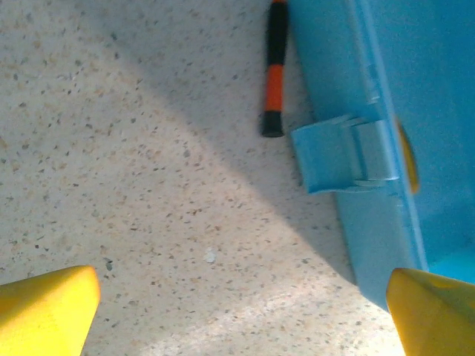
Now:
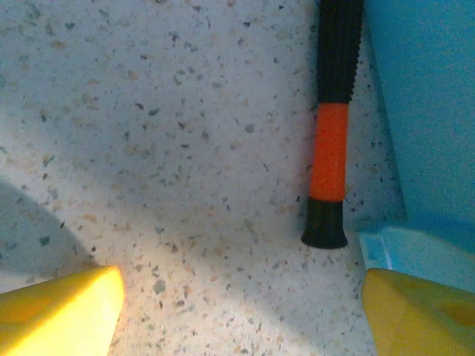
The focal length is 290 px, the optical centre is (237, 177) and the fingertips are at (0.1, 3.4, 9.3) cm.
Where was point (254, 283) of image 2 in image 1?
[236, 160]
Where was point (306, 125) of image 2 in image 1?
[263, 78]
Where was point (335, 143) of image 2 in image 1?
[277, 83]
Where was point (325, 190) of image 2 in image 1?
[272, 105]
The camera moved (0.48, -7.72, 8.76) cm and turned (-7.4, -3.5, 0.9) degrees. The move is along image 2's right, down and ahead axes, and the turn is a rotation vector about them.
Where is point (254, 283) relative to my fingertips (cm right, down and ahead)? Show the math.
In image 1: (236, 160)
Lens distortion: small
With the camera's turn undone = (236, 160) rotated by (7.4, 3.5, -0.9) degrees = (253, 122)
Disparity in y = 122 - 283 = -161 px
Pixels from centre = 122 - 177 = -55 px
Depth = (focal length * move down - pixels from centre * move ahead) / disparity = (290 * (-7.72) - (-55) * 8.76) / (-161) = (-2238.8 - (-481.8)) / (-161) = -1757 / (-161) = 10.9 cm
Right of the camera = (x - centre x) * depth / focal length = (254 - 237) * 10.9 / 290 = 0.6 cm
Down from the camera = (y - centre y) * depth / focal length = (283 - 177) * 10.9 / 290 = 4.0 cm
Offset = (right, down, depth) - fingertips = (0.6, 4.0, 10.9) - (0.1, 3.4, 9.3) = (0.5, 0.6, 1.6) cm
Is that point where the fingertips would close? maybe
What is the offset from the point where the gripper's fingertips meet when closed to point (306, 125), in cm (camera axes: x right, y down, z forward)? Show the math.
In image 1: (263, 78)
Lens distortion: small
With the camera's turn undone = (263, 78) rotated by (7.4, 3.5, -0.9) degrees = (281, 32)
Disparity in y = 32 - 125 = -93 px
Pixels from centre = 32 - 177 = -145 px
Depth = (focal length * move down - pixels from centre * move ahead) / disparity = (290 * (-7.72) - (-145) * 8.76) / (-93) = (-2238.8 - (-1270.2)) / (-93) = -968.6 / (-93) = 10.4 cm
Right of the camera = (x - centre x) * depth / focal length = (306 - 237) * 10.4 / 290 = 2.5 cm
Down from the camera = (y - centre y) * depth / focal length = (125 - 177) * 10.4 / 290 = -1.9 cm
Offset = (right, down, depth) - fingertips = (2.5, -1.9, 10.4) - (0.1, 3.4, 9.3) = (2.4, -5.3, 1.1) cm
Is that point where the fingertips would close? no
